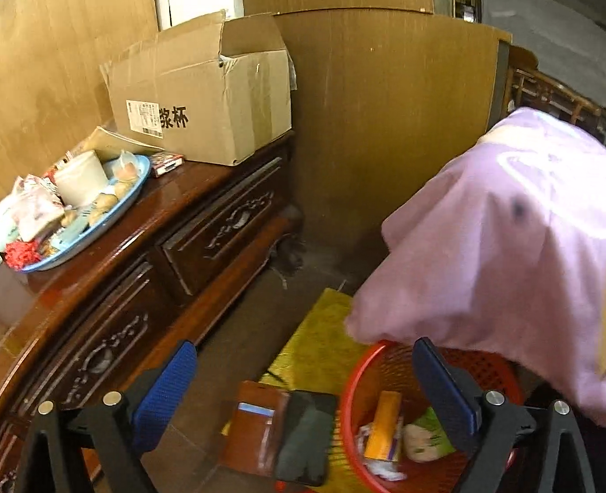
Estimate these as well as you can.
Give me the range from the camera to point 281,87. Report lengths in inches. 17.2 inches
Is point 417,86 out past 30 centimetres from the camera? yes
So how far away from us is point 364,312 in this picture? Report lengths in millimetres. 296 millimetres
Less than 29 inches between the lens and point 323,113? yes
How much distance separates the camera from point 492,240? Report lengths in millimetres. 190 millimetres
